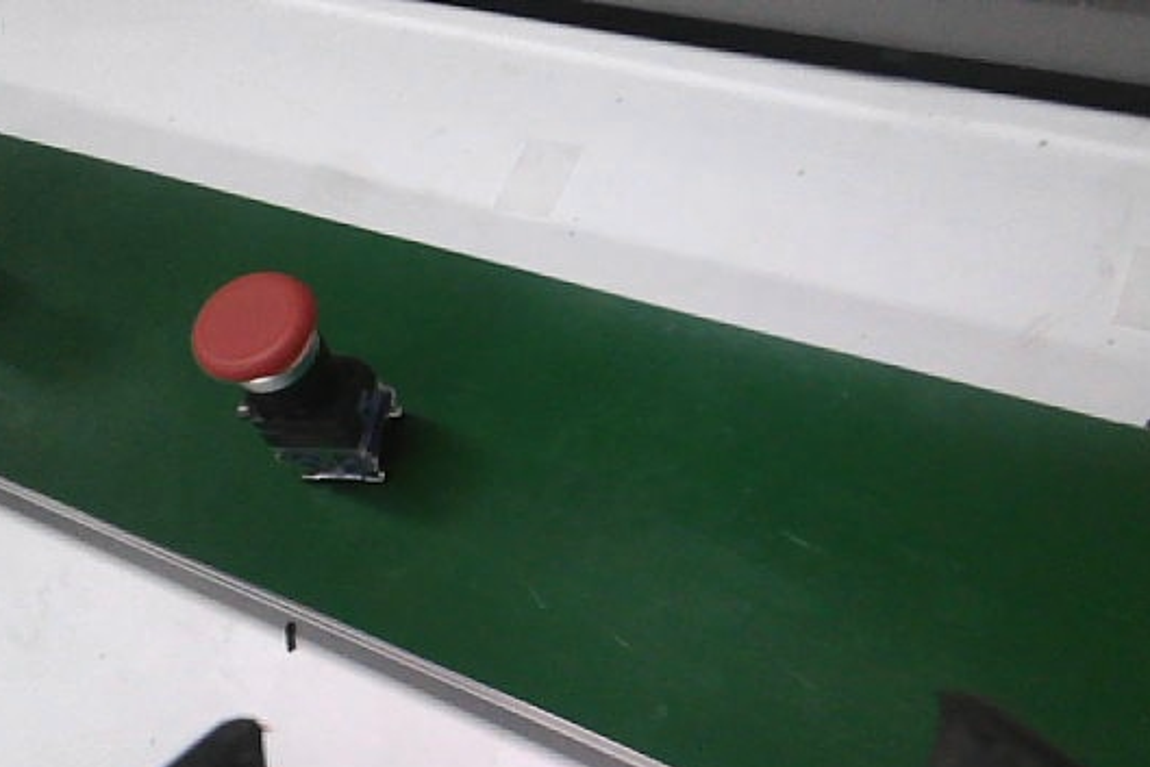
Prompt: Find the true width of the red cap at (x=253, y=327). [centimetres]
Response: The true width of the red cap at (x=253, y=327) is 3.5 centimetres.

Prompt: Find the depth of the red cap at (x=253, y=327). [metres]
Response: The distance between the lens and the red cap at (x=253, y=327) is 0.301 metres.

